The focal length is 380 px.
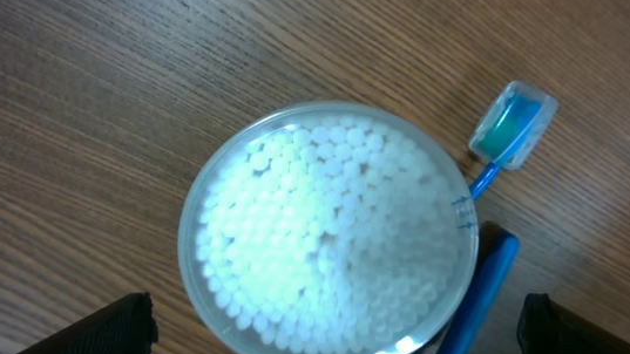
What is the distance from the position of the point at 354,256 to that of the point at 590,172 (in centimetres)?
15.2

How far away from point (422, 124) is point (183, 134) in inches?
4.38

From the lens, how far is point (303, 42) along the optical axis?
0.169m

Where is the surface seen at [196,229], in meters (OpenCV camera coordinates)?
(-0.032, 0.014, 0.104)

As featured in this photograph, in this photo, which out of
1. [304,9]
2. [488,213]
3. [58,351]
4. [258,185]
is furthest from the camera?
[488,213]

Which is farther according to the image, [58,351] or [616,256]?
[616,256]

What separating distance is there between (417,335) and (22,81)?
19.1cm

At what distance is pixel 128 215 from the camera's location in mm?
188

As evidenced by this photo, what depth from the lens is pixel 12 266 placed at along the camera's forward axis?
0.195 metres

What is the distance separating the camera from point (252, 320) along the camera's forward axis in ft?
0.377

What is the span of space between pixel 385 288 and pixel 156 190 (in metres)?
0.123

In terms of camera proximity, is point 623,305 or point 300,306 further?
point 623,305

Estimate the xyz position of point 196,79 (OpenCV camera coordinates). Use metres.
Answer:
(-0.052, -0.044, 0.173)

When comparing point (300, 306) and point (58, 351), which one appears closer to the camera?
point (58, 351)

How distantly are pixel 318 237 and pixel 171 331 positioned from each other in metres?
0.139

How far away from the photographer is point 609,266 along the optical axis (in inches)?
7.80

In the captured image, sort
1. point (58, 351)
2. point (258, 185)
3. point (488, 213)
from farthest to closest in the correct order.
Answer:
1. point (488, 213)
2. point (258, 185)
3. point (58, 351)

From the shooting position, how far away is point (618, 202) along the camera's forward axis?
0.189 meters

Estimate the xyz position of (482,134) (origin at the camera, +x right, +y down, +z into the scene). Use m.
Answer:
(0.075, -0.019, 0.165)

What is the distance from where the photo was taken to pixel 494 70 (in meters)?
0.172

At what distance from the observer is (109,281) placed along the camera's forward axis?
0.197 meters

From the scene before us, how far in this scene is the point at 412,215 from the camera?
0.107 meters

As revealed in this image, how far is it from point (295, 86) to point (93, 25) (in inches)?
3.49
